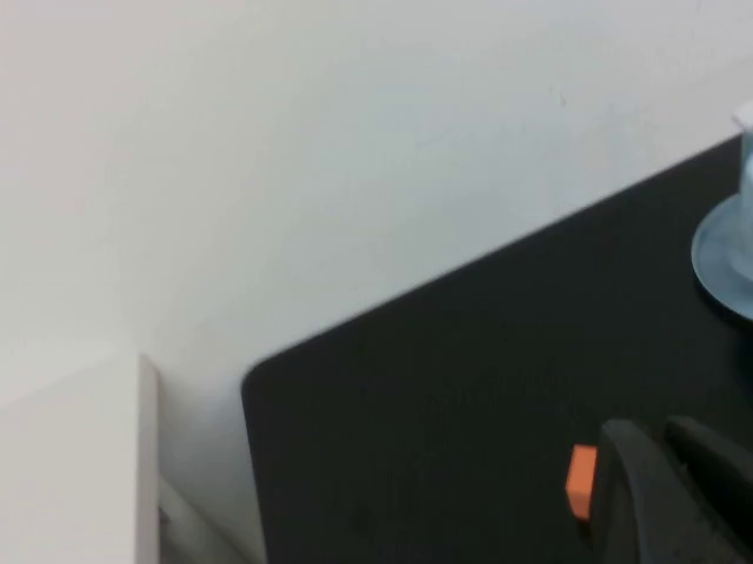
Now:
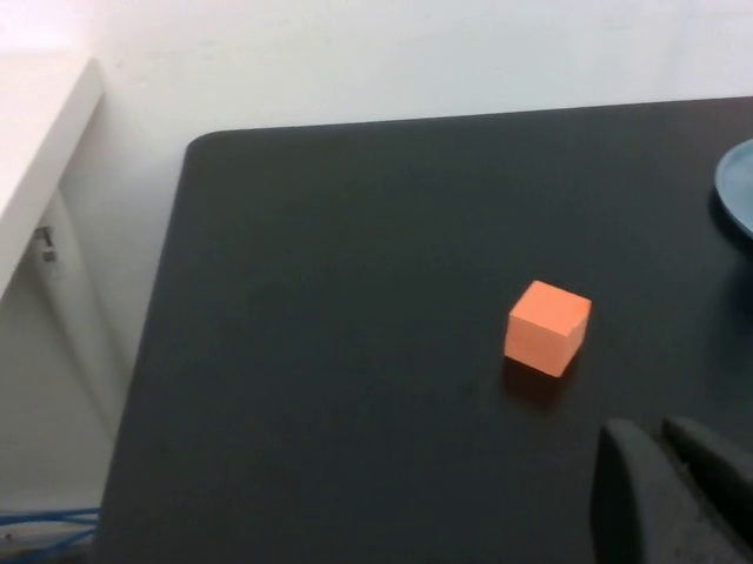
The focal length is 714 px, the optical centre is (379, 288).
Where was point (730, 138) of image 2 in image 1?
[690, 208]
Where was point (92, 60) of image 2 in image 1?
[141, 355]
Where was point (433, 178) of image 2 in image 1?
[453, 345]
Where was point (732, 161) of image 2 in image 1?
[702, 240]
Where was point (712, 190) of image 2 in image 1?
[693, 274]
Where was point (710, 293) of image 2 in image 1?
[725, 388]
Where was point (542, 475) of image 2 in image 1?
out of view
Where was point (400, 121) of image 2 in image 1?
[405, 293]
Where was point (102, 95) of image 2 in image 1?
[157, 375]
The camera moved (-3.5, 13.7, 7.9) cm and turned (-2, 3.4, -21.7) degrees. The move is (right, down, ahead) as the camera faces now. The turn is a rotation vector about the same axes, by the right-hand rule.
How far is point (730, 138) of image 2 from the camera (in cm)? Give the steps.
Same point in image 1: (690, 208)
Lens distortion: small
With the camera's turn undone = (690, 208) rotated by (2, -3.4, 21.7) degrees = (654, 296)
Disparity in y = 296 - 138 = 158 px
Pixels from centre = 296 - 288 = 8 px
Depth = (focal length × move down - pixels from centre × move ahead) / disparity = (714 × 13.7 - 8 × 7.9) / 158 = (9781.8 - 63.2) / 158 = 9718.6 / 158 = 61.5 cm
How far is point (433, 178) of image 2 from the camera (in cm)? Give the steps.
Same point in image 1: (453, 345)
Lens distortion: small
With the camera's turn undone = (453, 345) rotated by (2, -3.4, 21.7) degrees = (390, 336)
Disparity in y = 336 - 178 = 158 px
Pixels from centre = 336 - 288 = 48 px
Depth = (focal length × move down - pixels from centre × move ahead) / disparity = (714 × 13.7 - 48 × 7.9) / 158 = (9781.8 - 379.2) / 158 = 9402.6 / 158 = 59.5 cm
